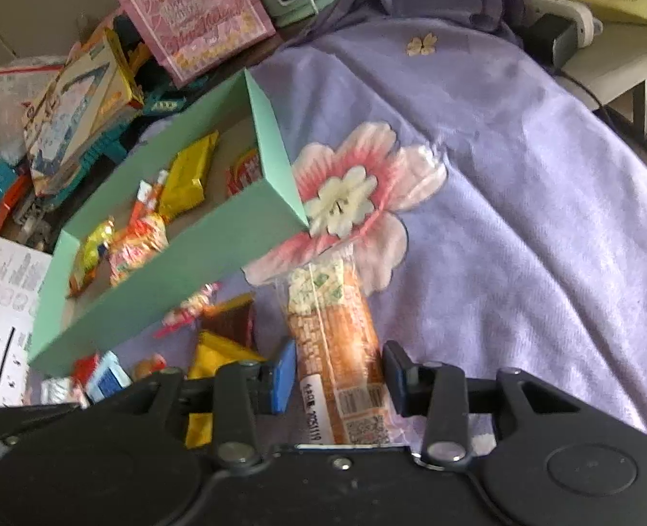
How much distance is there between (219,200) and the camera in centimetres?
34.2

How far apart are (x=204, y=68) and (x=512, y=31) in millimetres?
507

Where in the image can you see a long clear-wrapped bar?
(334,328)

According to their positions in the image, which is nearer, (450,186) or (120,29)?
(450,186)

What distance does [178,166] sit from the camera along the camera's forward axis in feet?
1.273

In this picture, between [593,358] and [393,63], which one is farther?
[393,63]

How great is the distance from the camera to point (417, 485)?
48 millimetres

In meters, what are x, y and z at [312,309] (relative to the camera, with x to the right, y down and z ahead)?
(-0.005, 0.019, 0.149)

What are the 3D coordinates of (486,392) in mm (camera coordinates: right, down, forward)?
(43, 35, 84)

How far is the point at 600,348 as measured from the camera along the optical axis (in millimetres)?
132

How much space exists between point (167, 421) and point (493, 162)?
234mm

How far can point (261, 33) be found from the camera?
0.555 meters

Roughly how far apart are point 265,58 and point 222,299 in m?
0.443

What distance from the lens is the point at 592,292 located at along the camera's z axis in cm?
14.7

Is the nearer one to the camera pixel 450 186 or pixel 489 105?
pixel 450 186

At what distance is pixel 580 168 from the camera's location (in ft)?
0.607

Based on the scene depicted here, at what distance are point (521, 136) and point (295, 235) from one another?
0.603ft

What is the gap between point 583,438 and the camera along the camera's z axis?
0.048 m
